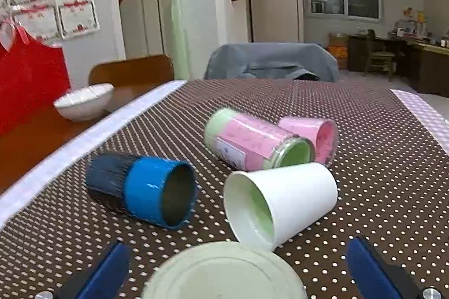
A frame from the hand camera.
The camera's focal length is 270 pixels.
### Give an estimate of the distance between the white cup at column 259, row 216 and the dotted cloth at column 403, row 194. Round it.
around 18 cm

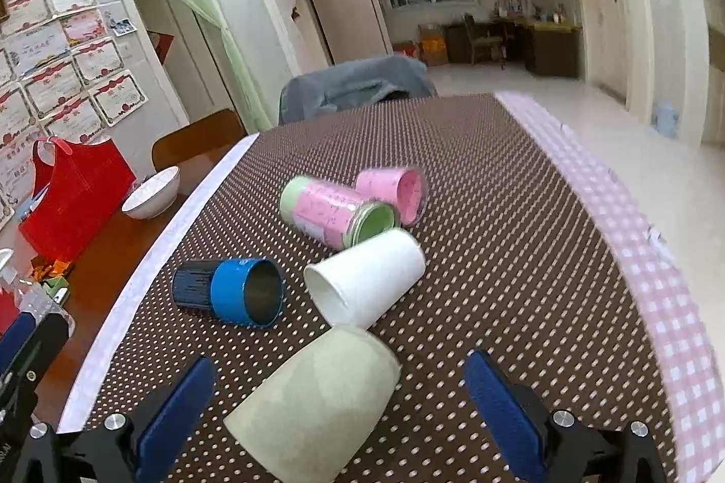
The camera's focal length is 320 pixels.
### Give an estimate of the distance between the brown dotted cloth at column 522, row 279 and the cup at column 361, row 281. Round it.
around 15 cm

